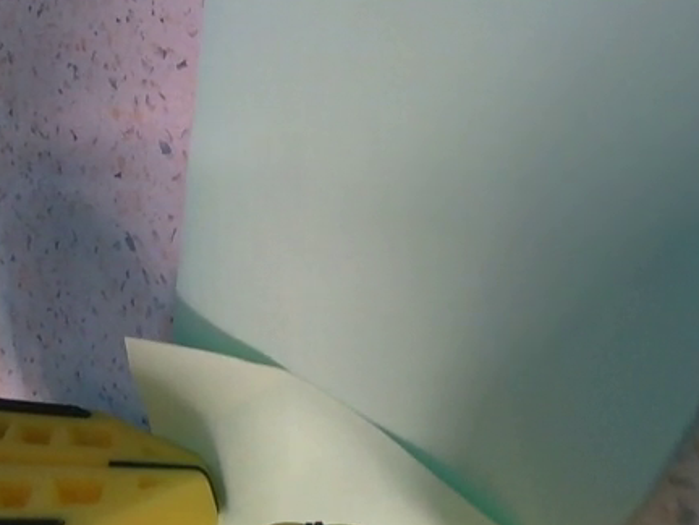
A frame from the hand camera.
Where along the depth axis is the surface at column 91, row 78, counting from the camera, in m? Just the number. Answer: 0.152
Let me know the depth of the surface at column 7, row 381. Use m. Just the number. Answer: 0.209
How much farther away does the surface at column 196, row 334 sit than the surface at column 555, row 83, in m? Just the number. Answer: 0.053
